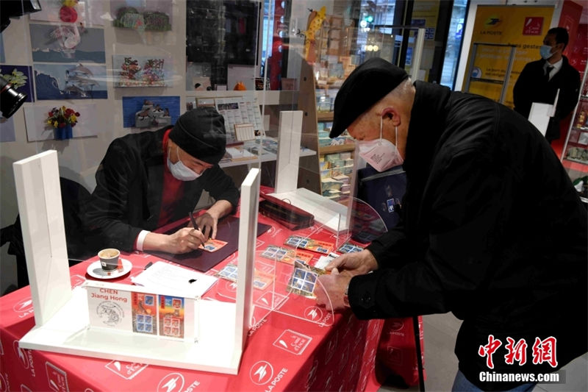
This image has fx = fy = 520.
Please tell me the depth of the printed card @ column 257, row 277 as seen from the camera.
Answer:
5.4ft
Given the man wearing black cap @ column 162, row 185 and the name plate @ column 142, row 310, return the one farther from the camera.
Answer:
the man wearing black cap
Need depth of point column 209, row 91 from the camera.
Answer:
5.2ft
